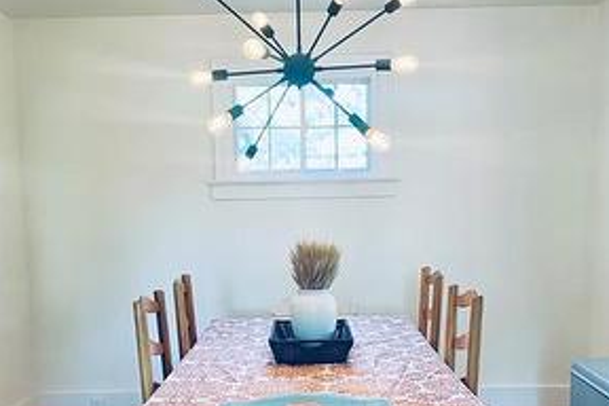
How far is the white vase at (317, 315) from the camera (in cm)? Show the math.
Endpoints: (314, 289), (314, 340)
True span ≈ 19.9 cm
Span in the image = 340 - 289 = 51 px
Focal length ≈ 760 px
Depth = focal length · true span / span in the image = 760 · 19.9 / 51 = 296.5 cm
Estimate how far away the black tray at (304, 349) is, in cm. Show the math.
Endpoints: (268, 342), (353, 342)
True span ≈ 32.9 cm
Span in the image = 353 - 268 = 85 px
Depth = focal length · true span / span in the image = 760 · 32.9 / 85 = 294.2 cm
